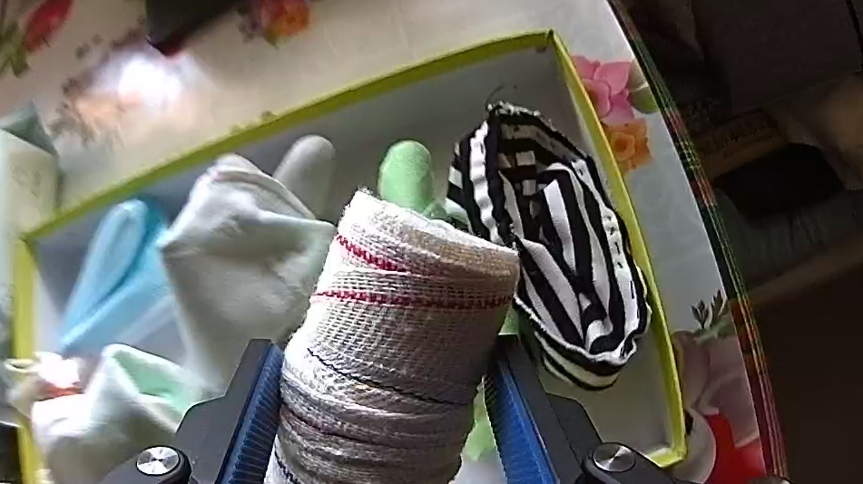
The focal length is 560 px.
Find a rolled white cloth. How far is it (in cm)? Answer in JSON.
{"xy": [393, 363], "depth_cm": 10.1}
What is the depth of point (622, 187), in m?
0.160
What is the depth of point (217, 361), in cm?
18.7
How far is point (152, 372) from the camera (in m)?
0.180
